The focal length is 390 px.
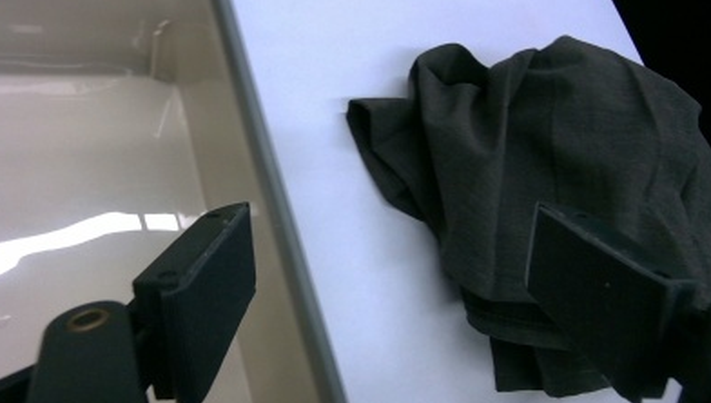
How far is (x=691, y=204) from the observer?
0.24 m

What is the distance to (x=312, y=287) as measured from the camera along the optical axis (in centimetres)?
22.6

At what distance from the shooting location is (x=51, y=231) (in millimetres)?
176

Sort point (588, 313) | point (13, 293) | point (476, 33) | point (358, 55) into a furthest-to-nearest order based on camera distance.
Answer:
1. point (476, 33)
2. point (358, 55)
3. point (13, 293)
4. point (588, 313)

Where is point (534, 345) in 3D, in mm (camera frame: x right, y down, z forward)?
(102, 82, 222)

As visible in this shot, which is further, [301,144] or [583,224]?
[301,144]

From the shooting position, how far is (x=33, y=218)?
0.573 ft

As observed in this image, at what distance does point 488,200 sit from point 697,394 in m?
0.17

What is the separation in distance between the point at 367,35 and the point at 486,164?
0.505 ft

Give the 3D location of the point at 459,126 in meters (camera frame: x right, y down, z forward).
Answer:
(0.064, -0.046, 0.238)

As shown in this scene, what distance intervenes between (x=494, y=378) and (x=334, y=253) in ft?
0.46

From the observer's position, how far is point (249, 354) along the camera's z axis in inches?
7.82

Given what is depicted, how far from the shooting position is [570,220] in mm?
86

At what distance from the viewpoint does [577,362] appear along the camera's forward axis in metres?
0.22

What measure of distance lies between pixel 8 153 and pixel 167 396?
0.18m

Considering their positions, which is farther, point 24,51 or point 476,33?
point 476,33

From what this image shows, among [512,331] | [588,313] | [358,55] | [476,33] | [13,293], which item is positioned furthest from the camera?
[476,33]

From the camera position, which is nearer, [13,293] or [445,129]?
[13,293]

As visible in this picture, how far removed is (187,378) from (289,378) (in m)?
0.15

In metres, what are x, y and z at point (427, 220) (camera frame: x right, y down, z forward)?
(0.049, 0.013, 0.269)

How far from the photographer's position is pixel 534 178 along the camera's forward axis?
23.9 centimetres

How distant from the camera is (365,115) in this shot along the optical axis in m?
0.27

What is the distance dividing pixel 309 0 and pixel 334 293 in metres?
0.22
